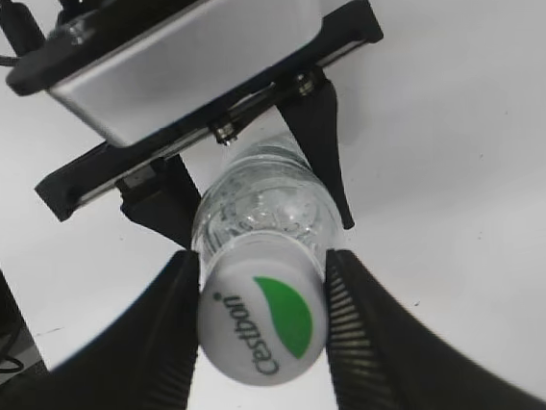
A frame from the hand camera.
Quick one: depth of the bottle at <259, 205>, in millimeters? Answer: 159 mm.
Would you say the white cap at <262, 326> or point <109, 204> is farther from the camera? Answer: Point <109, 204>.
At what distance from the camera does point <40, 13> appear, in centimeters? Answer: 26.6 cm.
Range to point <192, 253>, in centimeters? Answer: 11.6 cm.
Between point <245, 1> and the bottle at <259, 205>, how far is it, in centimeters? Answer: 6.9 cm.
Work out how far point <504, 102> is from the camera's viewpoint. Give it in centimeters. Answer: 27.4 cm.
